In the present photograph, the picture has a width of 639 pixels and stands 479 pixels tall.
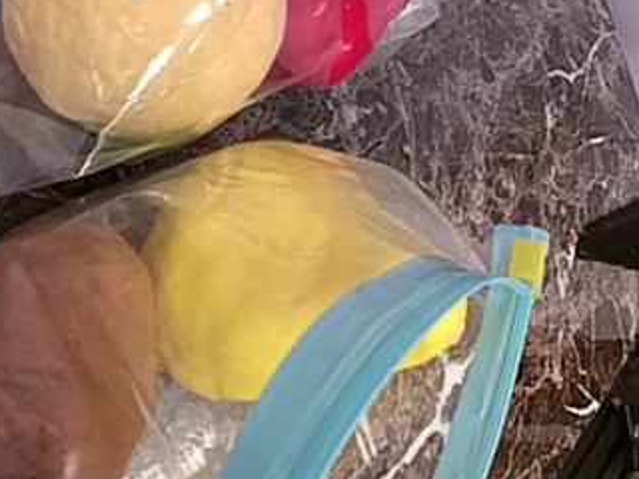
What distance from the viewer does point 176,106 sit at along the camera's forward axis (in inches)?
6.37

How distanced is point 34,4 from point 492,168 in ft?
0.921

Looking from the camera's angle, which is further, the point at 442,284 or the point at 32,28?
the point at 32,28

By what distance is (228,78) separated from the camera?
0.540ft

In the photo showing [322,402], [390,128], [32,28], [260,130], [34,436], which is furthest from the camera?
[390,128]

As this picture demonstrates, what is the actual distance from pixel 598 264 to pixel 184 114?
383 mm

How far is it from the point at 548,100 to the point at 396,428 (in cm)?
26.4

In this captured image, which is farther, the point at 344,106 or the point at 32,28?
the point at 344,106

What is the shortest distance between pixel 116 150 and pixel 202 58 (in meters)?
0.039

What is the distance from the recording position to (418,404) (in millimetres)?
301

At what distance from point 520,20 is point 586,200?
0.133 m

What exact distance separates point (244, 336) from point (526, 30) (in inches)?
14.17

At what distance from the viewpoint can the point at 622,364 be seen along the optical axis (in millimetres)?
480

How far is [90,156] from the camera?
19.0 cm

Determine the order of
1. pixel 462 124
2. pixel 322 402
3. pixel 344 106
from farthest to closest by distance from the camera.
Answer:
pixel 462 124, pixel 344 106, pixel 322 402

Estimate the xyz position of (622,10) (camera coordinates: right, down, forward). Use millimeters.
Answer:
(304, -224, 613)

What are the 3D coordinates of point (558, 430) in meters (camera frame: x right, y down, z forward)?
(0.149, 0.116, 0.395)

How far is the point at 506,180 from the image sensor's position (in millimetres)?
383

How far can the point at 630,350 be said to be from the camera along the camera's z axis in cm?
49.7

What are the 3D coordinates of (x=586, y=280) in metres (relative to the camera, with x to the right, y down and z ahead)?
(0.183, 0.027, 0.445)

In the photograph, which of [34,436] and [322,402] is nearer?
[322,402]

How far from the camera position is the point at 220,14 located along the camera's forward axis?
0.156 metres

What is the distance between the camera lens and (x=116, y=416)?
12.7 centimetres
